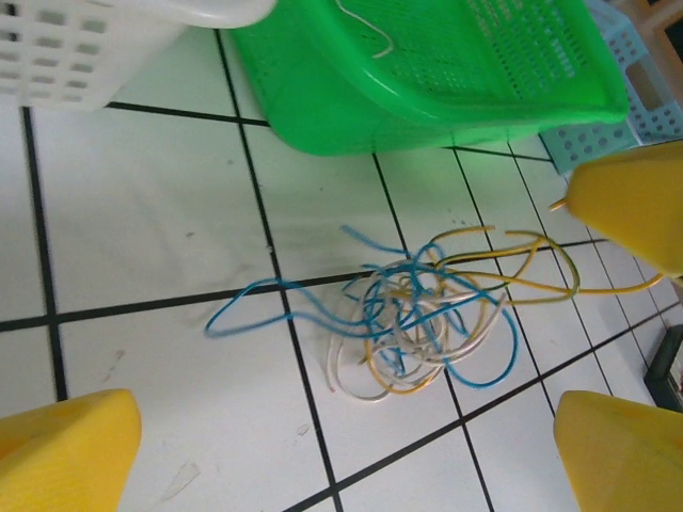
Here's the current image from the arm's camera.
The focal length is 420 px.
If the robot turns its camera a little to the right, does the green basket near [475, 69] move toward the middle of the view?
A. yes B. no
A.
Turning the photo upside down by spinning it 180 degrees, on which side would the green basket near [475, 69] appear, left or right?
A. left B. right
A.
